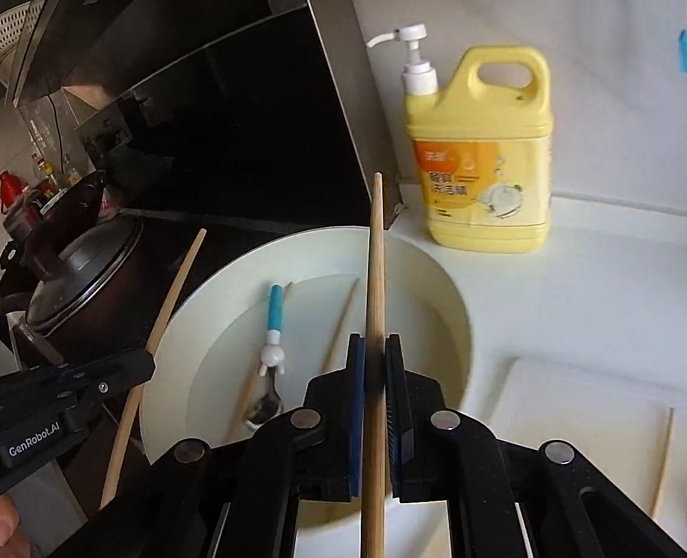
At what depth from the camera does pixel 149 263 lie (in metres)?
0.362

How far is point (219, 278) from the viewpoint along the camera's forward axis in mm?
370

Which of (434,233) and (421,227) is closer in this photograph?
(434,233)

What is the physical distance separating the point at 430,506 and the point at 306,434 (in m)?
0.208

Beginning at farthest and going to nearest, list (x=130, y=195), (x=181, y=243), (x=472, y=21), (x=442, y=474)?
(x=130, y=195), (x=181, y=243), (x=472, y=21), (x=442, y=474)

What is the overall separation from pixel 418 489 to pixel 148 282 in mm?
369

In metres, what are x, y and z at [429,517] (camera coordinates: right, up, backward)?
(0.057, -0.170, -0.215)

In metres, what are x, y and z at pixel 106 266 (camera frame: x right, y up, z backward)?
(-0.230, 0.010, -0.302)

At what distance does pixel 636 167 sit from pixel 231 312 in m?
0.471

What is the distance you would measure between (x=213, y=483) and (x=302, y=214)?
45.9 centimetres

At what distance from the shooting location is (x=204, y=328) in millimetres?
369

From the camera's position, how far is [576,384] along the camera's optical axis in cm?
23.8

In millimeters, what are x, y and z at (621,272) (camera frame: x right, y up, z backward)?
(288, 4, -303)

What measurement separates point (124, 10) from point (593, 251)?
0.746m

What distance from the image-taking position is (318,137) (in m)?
0.390

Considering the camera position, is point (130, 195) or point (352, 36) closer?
point (352, 36)

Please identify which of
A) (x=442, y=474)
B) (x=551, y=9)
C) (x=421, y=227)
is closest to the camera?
(x=442, y=474)

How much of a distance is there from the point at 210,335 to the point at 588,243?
1.411 ft

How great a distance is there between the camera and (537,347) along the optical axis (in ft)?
0.932

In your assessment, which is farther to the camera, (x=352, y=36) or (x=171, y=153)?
(x=171, y=153)

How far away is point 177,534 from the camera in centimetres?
4.6

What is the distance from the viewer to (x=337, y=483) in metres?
0.066

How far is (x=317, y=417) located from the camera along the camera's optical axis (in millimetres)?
78
